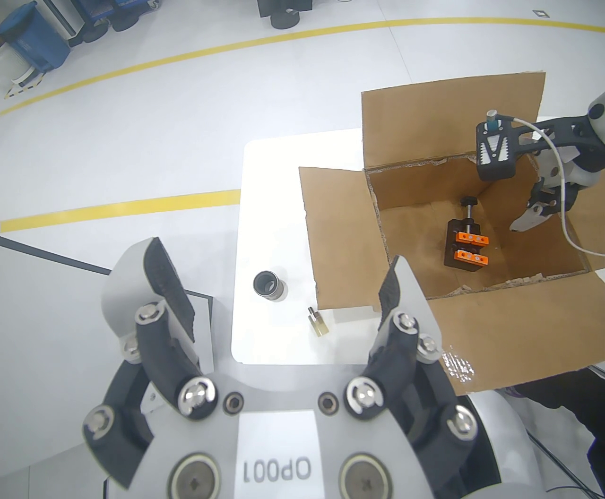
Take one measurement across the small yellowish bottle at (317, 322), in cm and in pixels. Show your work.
Physical size ≈ 6.3 cm
Edge pixels: (309, 307), (324, 334)
Apparent size = √((324 − 309)² + (334 − 307)²) = 31 px
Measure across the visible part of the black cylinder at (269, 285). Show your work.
Physical size ≈ 4.8 cm
Edge pixels: (260, 295), (277, 277)
Apparent size = √((277 − 260)² + (295 − 277)²) = 25 px
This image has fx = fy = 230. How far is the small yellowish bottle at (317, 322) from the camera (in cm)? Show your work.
Distance from the camera = focal length × physical size ÷ apparent size = 230 × 6.3 ÷ 31 = 46.7 cm
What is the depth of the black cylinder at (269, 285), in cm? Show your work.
Distance from the camera = focal length × physical size ÷ apparent size = 230 × 4.8 ÷ 25 = 44.2 cm
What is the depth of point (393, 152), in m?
0.38
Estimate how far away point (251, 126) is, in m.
1.50
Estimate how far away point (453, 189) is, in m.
0.48
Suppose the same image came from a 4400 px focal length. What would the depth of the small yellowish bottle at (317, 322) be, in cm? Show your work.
Distance from the camera = focal length × physical size ÷ apparent size = 4400 × 6.3 ÷ 31 = 894.2 cm
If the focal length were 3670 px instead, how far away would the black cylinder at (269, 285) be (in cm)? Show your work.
Distance from the camera = focal length × physical size ÷ apparent size = 3670 × 4.8 ÷ 25 = 704.6 cm
